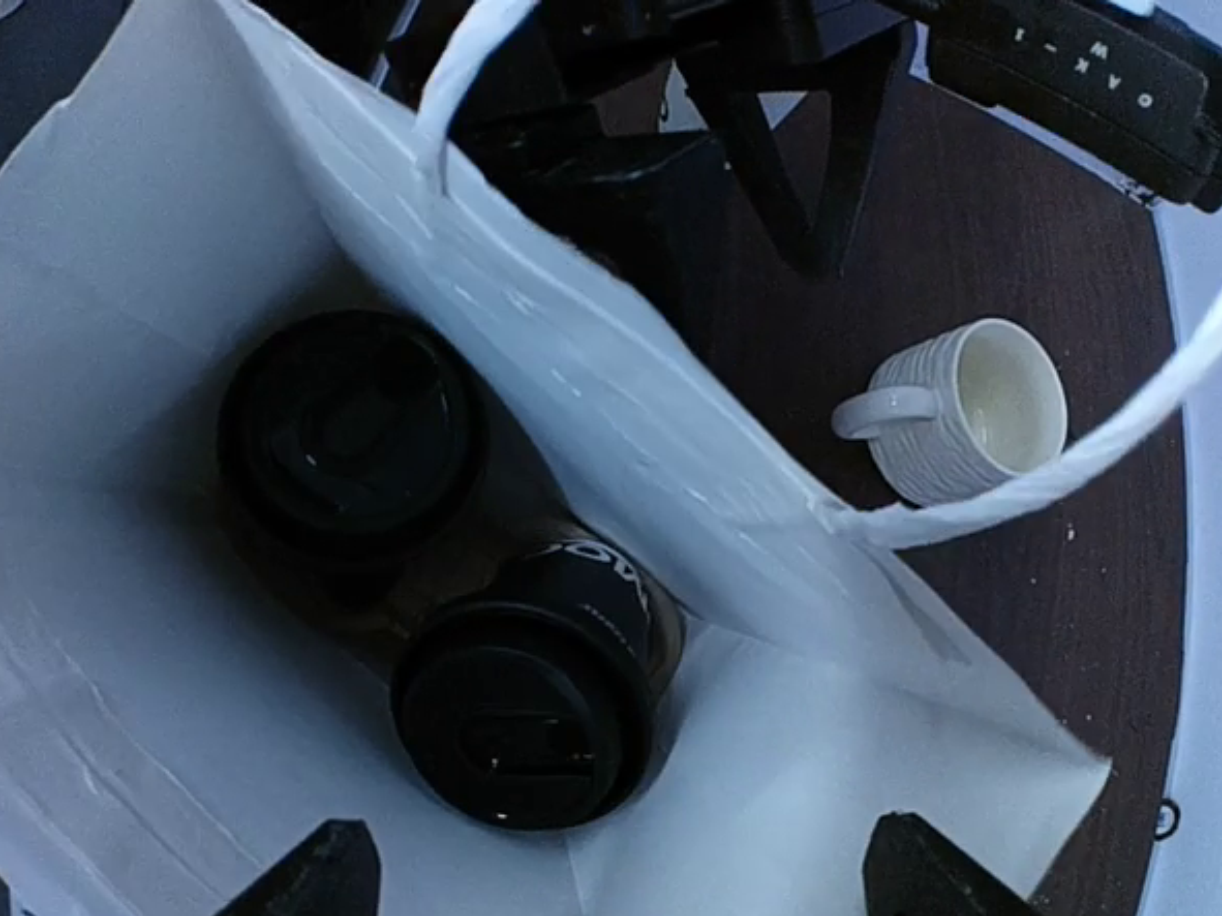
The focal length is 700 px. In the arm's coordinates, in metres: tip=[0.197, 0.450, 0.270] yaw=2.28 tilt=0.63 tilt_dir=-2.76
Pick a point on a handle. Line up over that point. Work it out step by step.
Handle: at (869, 414)
Where the gripper would land: (503, 693)
Error right in the picture ≈ 0.178 m
Error up in the picture ≈ 0.136 m
Picture right, in the arm's axes = (cos(yaw), sin(yaw)) = (cos(2.28), sin(2.28)) = (-0.651, 0.759)
Picture up, in the arm's axes = (-sin(yaw), cos(yaw)) = (-0.759, -0.651)
Move = error right × picture right + error up × picture up = 0.178 × (-0.651, 0.759) + 0.136 × (-0.759, -0.651) = (-0.219, 0.047) m
Target = tip + move = (0.197, 0.450) + (-0.219, 0.047) = (-0.022, 0.497) m
Length of the move = √((-0.219)² + 0.047²) = 0.224 m
Lined up before the move (within 0.02 m)? 0.224 ≥ 0.02, so no
